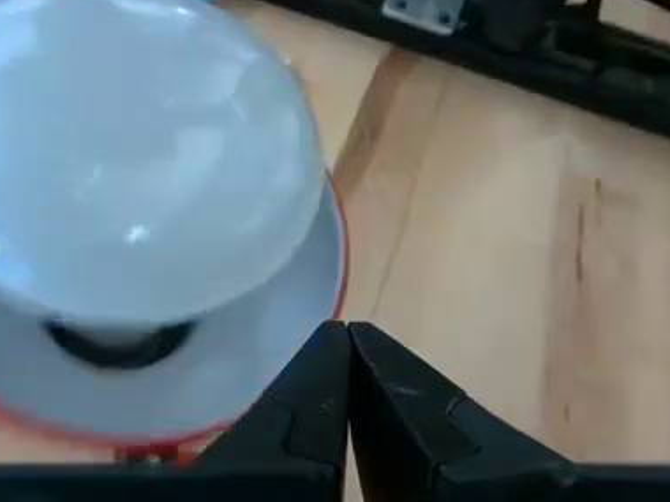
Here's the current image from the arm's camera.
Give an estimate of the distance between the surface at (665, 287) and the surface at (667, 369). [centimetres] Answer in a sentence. The distance of the surface at (665, 287) from the surface at (667, 369) is about 5.1 cm.
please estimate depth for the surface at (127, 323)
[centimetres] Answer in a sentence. The surface at (127, 323) is at a depth of 10.9 cm.
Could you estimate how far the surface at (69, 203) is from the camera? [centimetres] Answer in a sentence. The estimated depth of the surface at (69, 203) from the camera is 10.9 cm.
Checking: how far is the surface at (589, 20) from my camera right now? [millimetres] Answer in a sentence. The camera is separated from the surface at (589, 20) by 398 mm.
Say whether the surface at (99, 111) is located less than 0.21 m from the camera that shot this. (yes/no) yes
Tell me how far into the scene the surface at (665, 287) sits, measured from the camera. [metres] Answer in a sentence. The distance from the camera to the surface at (665, 287) is 0.338 m.
